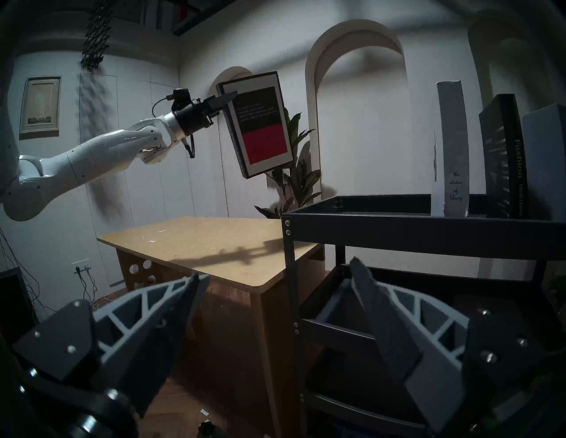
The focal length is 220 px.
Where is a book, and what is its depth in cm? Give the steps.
Pixel: (256, 122)
Edge pixels: (245, 77), (272, 169)
Apparent size = sqrt((272 - 245)^2 + (169 - 77)^2) = 96 px
Real size: about 26.3 cm
Distance from the camera = focal length * real size / apparent size = 220 * 26.3 / 96 = 60.3 cm
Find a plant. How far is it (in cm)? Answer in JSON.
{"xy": [301, 180], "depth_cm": 188.1}
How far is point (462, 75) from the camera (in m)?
1.135
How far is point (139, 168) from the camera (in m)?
2.193
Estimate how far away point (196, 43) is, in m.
2.258
